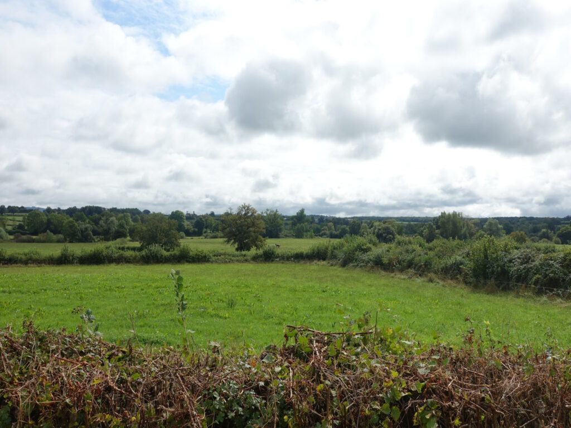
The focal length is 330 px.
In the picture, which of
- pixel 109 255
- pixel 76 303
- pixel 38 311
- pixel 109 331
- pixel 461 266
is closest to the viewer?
pixel 38 311

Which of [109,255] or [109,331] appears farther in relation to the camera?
[109,255]

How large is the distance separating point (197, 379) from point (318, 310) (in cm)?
1081

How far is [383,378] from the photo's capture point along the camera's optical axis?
2016mm

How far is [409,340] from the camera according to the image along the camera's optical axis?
268cm

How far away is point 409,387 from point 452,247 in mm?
23762

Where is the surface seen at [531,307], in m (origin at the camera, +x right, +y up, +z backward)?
(10.56, -4.03, -14.12)

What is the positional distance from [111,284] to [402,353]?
61.9 feet

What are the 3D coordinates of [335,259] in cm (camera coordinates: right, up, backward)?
(496, -453, -3241)

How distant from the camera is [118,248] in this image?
124 feet

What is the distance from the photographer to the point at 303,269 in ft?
95.6

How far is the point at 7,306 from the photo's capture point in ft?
40.3

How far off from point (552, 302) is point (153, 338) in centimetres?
1683

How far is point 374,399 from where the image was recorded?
1.97 meters

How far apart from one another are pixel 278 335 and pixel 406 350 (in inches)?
273

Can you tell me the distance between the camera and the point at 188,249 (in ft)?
119

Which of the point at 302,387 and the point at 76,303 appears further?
the point at 76,303

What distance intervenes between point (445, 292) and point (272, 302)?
9.80m

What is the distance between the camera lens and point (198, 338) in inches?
328

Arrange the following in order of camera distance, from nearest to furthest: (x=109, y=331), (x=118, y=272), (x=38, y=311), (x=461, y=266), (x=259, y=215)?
(x=38, y=311) < (x=109, y=331) < (x=461, y=266) < (x=118, y=272) < (x=259, y=215)

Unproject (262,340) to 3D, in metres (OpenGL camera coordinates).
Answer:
(-0.58, -3.19, -8.28)

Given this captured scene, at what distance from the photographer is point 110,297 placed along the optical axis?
1445 centimetres
